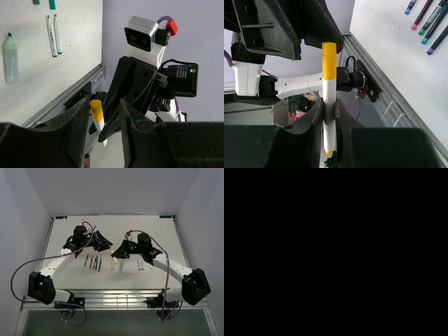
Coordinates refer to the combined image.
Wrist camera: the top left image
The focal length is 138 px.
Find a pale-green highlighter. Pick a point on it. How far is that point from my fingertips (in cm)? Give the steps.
Where the fingertips would meet: at (104, 100), depth ≈ 14.9 cm
Pale-green highlighter: at (10, 59), depth ≈ 27.7 cm
Forward = object depth - fingertip depth = 27.7 - 14.9 = 12.8 cm
Right of the fingertips ≈ -19.6 cm
Down from the fingertips ≈ -6.9 cm
Straight-line distance = sqrt(forward^2 + right^2 + down^2) = sqrt(12.8^2 + (-19.6)^2 + (-6.9)^2) = 24.4 cm
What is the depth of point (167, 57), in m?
0.689
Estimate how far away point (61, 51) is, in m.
0.421
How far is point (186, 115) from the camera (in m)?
0.509
